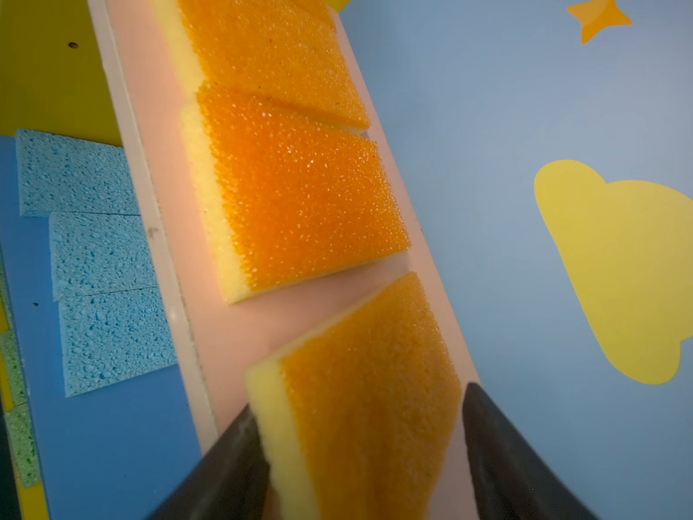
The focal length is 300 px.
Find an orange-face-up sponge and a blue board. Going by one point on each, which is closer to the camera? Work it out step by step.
Orange-face-up sponge: at (301, 215), depth ≈ 12.0 cm
Blue board: at (117, 443), depth ≈ 25.9 cm
Depths: 12.0 < 25.9
Answer: orange-face-up sponge
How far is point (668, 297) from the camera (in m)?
0.32
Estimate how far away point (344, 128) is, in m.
0.18
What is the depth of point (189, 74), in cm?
10.9
